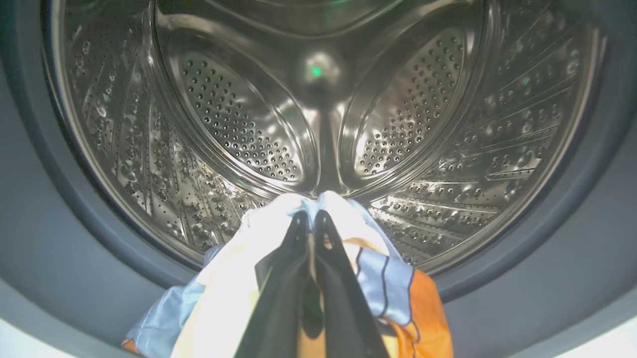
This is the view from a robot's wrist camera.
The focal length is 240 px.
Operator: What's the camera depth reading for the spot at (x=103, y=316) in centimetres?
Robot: 14.1
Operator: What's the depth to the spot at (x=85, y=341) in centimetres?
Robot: 12.2
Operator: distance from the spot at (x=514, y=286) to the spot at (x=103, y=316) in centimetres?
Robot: 24.7
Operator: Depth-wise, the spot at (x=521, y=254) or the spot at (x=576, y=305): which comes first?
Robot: spot at (x=576, y=305)
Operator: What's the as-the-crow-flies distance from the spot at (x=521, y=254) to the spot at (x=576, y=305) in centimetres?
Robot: 3.9
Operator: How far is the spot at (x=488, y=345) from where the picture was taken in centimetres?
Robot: 13.9
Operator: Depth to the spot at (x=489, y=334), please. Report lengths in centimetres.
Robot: 14.1
